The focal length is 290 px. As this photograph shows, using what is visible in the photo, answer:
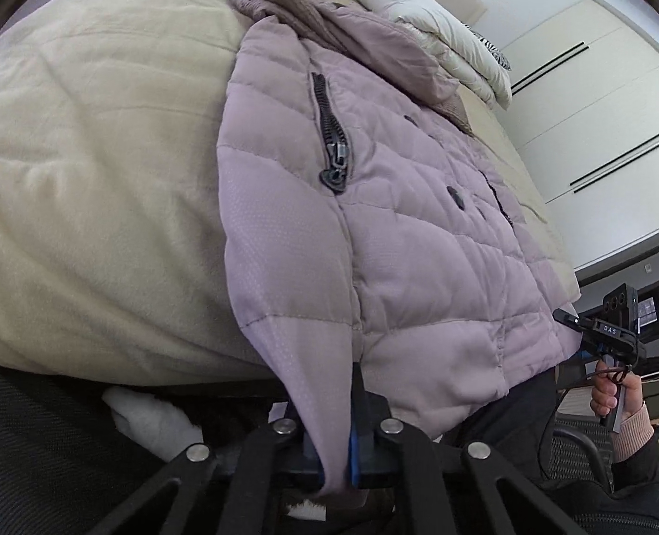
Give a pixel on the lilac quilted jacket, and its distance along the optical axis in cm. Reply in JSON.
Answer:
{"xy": [405, 234], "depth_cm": 18.8}

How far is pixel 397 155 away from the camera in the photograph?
0.752ft

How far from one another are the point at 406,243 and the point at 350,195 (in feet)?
0.161

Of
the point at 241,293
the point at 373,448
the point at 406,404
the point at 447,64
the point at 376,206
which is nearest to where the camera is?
the point at 373,448

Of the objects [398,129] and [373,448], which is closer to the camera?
[373,448]

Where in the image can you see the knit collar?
[287, 16]

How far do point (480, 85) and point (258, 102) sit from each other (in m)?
1.468

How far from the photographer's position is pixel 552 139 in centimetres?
138.3

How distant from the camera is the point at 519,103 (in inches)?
61.46

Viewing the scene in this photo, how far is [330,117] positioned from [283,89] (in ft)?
0.132

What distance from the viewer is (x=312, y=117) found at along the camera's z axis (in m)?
0.180

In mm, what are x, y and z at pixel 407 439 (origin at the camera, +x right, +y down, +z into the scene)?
(22, 48, 68)

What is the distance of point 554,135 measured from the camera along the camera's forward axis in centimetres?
136.5

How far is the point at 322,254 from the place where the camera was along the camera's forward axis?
0.391ft

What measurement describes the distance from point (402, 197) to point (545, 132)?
2.112 meters

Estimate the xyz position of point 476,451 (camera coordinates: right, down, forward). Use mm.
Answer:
(41, 51, 60)

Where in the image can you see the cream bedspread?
(92, 170)

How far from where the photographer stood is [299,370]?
8.4 centimetres

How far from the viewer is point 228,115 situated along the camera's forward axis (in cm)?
13.3
